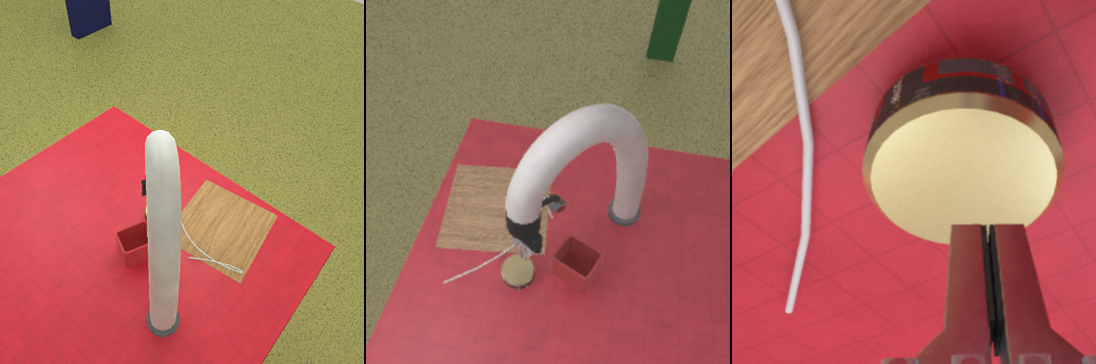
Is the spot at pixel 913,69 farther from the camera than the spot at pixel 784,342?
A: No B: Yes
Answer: A: No
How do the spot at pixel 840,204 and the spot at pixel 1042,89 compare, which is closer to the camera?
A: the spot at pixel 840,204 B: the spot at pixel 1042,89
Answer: B: the spot at pixel 1042,89
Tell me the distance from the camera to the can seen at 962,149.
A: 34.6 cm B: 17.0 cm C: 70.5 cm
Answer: B: 17.0 cm
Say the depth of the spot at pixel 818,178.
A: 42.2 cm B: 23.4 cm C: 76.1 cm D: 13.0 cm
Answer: B: 23.4 cm
